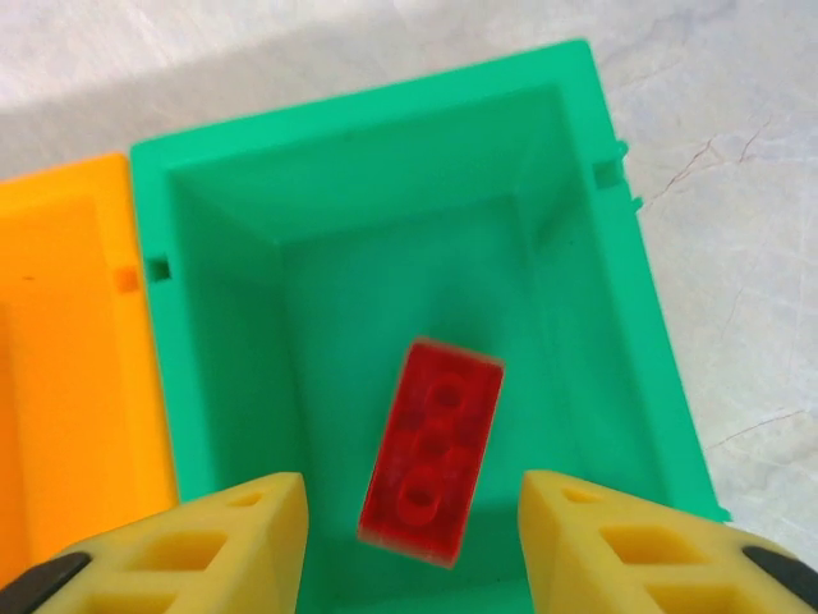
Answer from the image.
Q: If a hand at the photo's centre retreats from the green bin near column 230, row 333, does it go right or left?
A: right
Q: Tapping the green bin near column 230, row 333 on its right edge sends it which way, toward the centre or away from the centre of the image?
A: away from the centre
